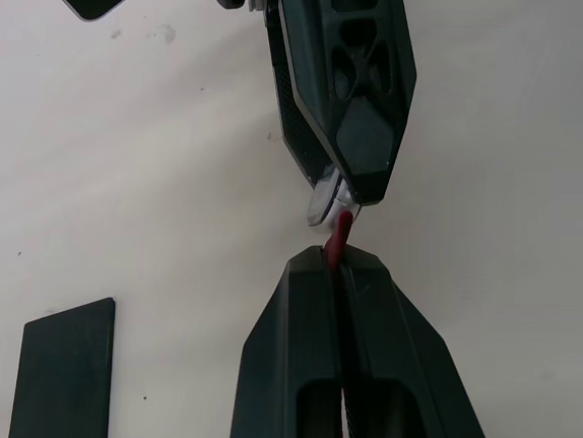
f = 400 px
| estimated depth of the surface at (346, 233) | 8 cm |
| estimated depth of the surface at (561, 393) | 12 cm |
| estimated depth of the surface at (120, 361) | 19 cm |
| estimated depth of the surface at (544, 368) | 13 cm |
